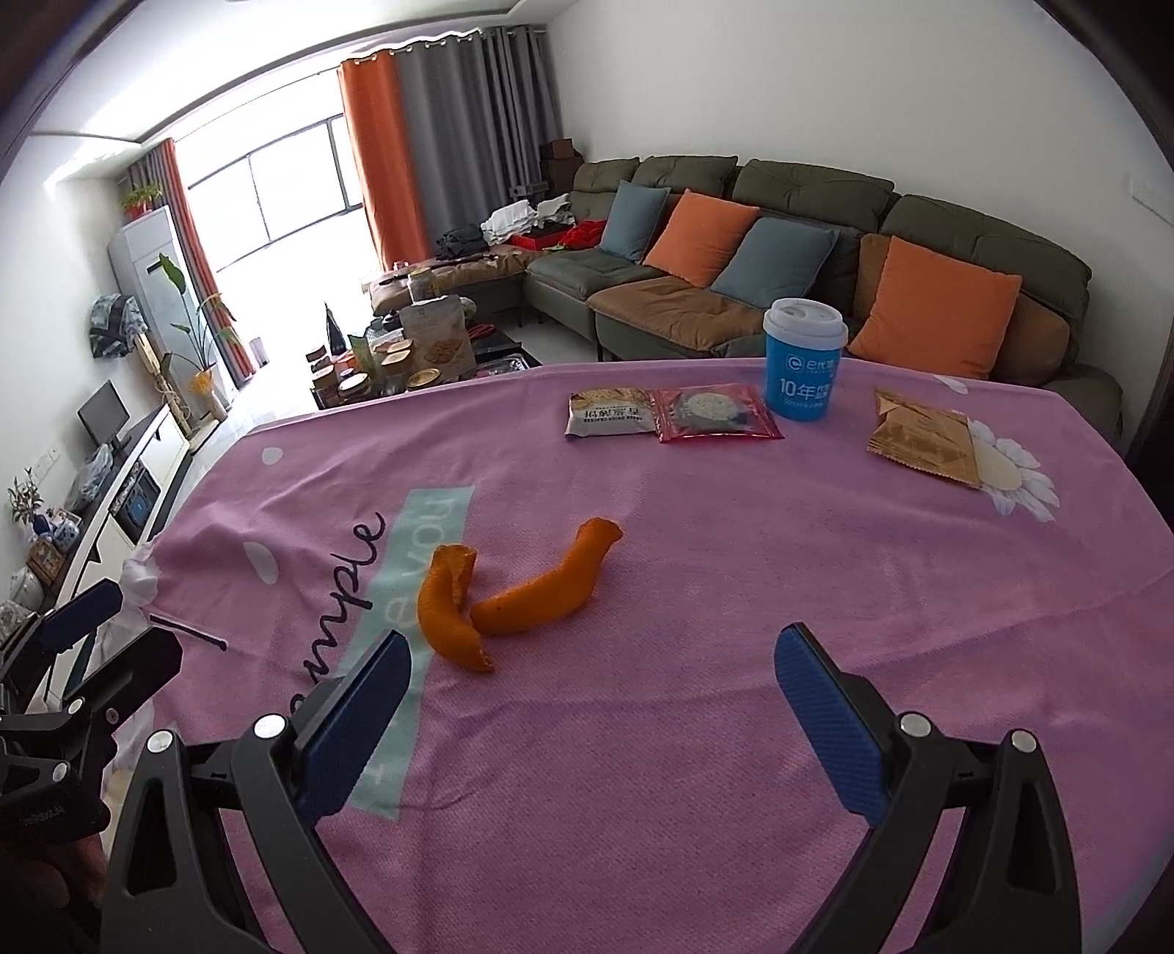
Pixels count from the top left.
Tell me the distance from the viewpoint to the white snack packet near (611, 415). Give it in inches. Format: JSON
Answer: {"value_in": 11.6}
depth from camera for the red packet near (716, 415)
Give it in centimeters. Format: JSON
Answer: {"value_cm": 29.3}
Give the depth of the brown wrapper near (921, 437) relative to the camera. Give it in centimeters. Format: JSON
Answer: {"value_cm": 24.4}
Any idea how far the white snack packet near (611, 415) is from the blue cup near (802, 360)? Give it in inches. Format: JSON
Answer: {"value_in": 5.3}
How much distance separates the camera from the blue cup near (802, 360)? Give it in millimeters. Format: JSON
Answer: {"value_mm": 261}
